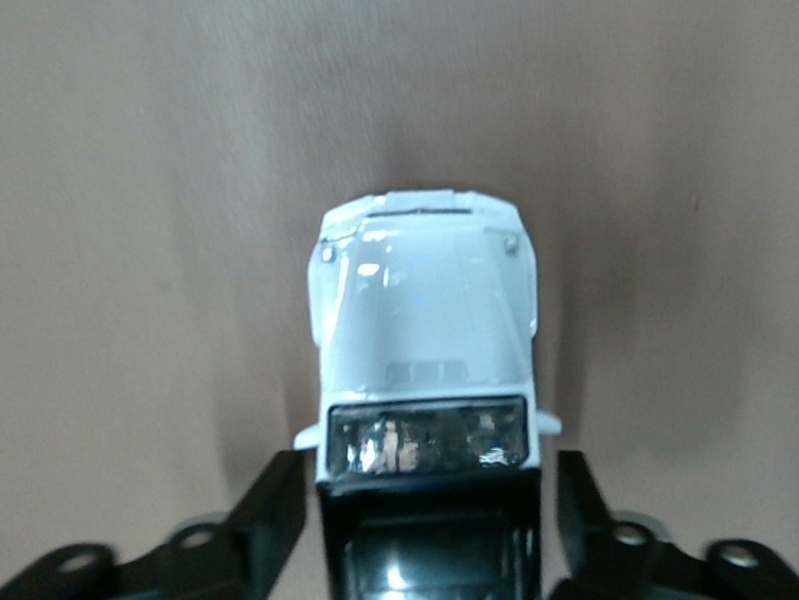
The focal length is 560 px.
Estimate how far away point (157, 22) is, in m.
0.133
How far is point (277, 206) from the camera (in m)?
0.143
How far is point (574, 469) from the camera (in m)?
0.140
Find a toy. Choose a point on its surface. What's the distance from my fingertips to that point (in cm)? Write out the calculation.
Where the fingertips would meet: pixel (430, 471), depth ~ 16.4 cm
Toy: pixel (426, 326), depth ~ 12.5 cm
Ahead = object depth - fingertip depth = 12.5 - 16.4 = -3.9 cm
Right of the fingertips ~ 0.1 cm
Down from the fingertips ~ -4.7 cm
Straight-line distance = sqrt(ahead**2 + right**2 + down**2) = sqrt((-3.9)**2 + 0.1**2 + (-4.7)**2) = 6.1 cm
